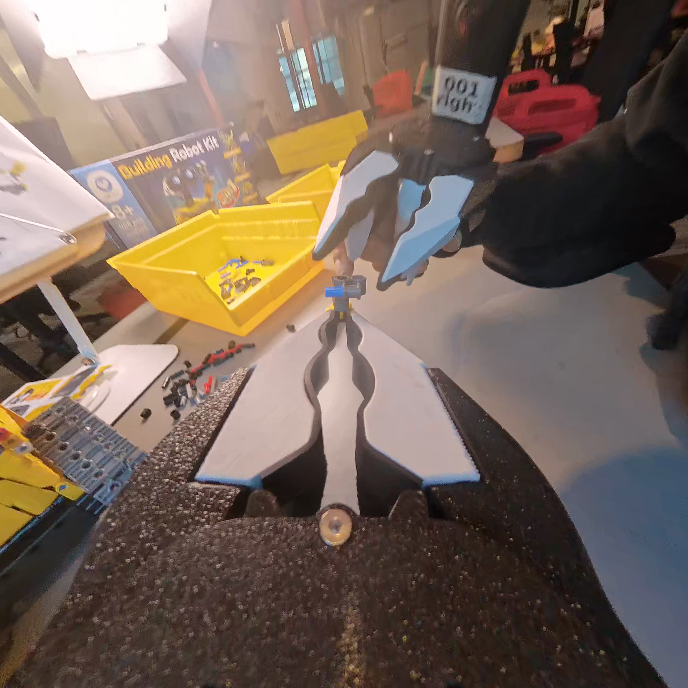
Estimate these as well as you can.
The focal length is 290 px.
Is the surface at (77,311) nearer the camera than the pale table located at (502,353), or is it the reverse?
pale table located at (502,353)
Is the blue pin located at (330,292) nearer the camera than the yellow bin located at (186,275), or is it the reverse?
blue pin
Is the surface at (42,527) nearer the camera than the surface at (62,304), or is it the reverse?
surface at (42,527)
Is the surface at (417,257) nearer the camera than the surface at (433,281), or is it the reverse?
surface at (417,257)
